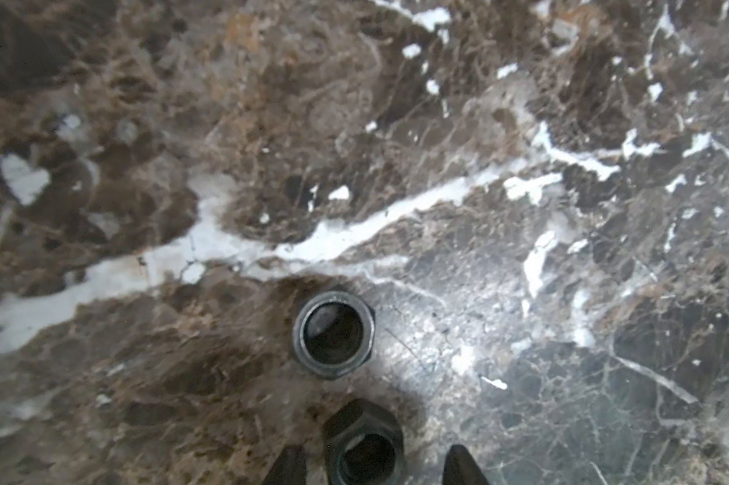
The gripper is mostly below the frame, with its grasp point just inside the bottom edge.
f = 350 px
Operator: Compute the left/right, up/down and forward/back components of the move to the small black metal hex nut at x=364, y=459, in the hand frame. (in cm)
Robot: 0.1 centimetres to the left, 0.0 centimetres up, 0.3 centimetres forward.
